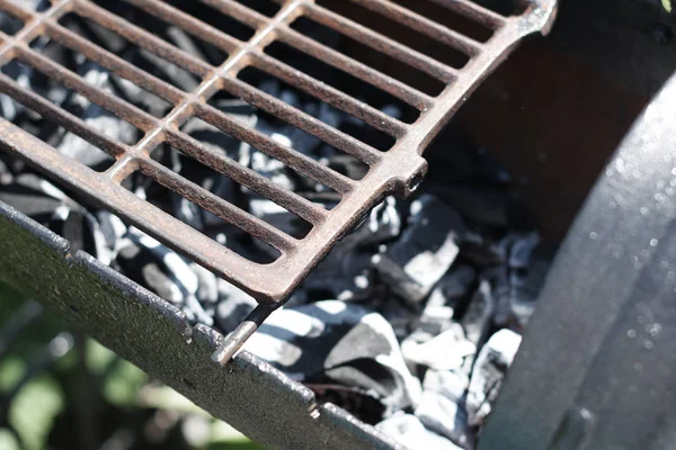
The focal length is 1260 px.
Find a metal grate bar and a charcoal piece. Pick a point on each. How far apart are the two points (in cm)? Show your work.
Metal grate bar: at (302, 120), depth ≈ 57.8 cm
Charcoal piece: at (339, 350), depth ≈ 59.5 cm
Difference across the image ≈ 10.9 cm
Depth difference = 59.5 − 57.8 = 1.7 cm
Distance = √(difference across the image² + depth difference²) = √(10.9² + 1.7²) = 11.0 cm
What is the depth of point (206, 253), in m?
0.52
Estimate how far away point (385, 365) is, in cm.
59.4
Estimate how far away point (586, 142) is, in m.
0.69
